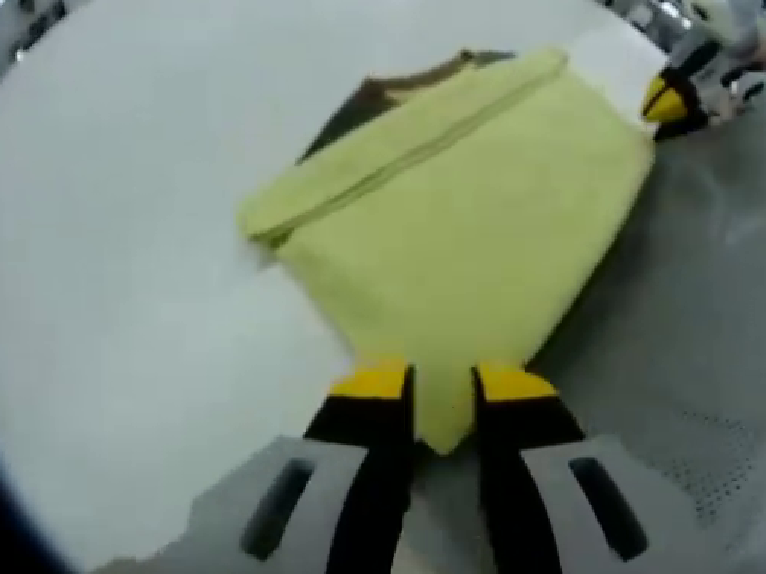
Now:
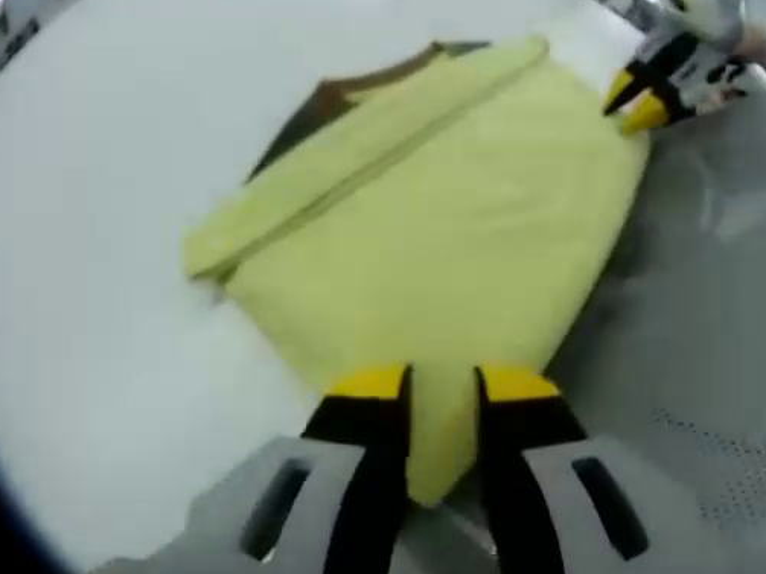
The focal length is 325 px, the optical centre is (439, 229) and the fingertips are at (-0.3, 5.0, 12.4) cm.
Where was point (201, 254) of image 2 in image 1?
[258, 220]
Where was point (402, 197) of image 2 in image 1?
[434, 185]
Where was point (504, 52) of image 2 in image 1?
[526, 64]
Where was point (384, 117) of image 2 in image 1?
[420, 117]
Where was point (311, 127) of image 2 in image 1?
[356, 120]
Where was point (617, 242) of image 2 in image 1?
[617, 239]
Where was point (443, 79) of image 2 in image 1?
[471, 87]
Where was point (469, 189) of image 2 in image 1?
[492, 183]
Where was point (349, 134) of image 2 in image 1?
[388, 130]
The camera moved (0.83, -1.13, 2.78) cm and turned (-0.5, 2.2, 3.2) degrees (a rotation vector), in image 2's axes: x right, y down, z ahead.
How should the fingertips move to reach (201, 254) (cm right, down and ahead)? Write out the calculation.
In image 1: (258, 220)
Lens distortion: too large to triangulate
Estimated depth ≈ 12.5 cm
Right of the camera ≈ -11.4 cm
Down from the camera ≈ 1.2 cm
Offset = (right, down, depth) - fingertips = (-11.4, 1.2, 12.5) - (-0.3, 5.0, 12.4) = (-11.1, -3.8, 0.1) cm
Would closing now pinch that exact spot? no
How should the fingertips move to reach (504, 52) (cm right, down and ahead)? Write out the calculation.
In image 1: (526, 64)
Lens distortion: too large to triangulate
Estimated depth ≈ 26.9 cm
Right of the camera ≈ 6.2 cm
Down from the camera ≈ -16.7 cm
Offset = (right, down, depth) - fingertips = (6.2, -16.7, 26.9) - (-0.3, 5.0, 12.4) = (6.5, -21.7, 14.5) cm
Would closing now pinch that exact spot? no
